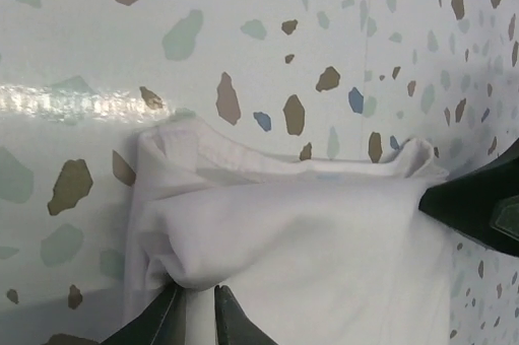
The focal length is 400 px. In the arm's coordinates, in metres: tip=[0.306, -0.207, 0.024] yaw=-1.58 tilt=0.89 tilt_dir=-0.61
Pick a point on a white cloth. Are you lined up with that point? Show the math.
White cloth: at (323, 247)
Where the gripper would land if lowered vertically: (198, 292)
Offset right in the image ≈ 0.074 m
Offset up in the image ≈ 0.009 m
Image right, in the arm's axes = (cos(yaw), sin(yaw)) = (cos(-1.58), sin(-1.58)) = (-0.009, -1.000)
Image up, in the arm's axes = (-sin(yaw), cos(yaw)) = (1.000, -0.009)
Move = offset right × image right + offset up × image up = 0.074 × (-0.009, -1.000) + 0.009 × (1.000, -0.009) = (0.008, -0.074) m
Goal = tip + move = (0.306, -0.207) + (0.008, -0.074) = (0.314, -0.281) m
Length of the move = √(0.008² + (-0.074)²) = 0.074 m
Lined up (within 0.02 m)? 0.074 ≥ 0.02, so no
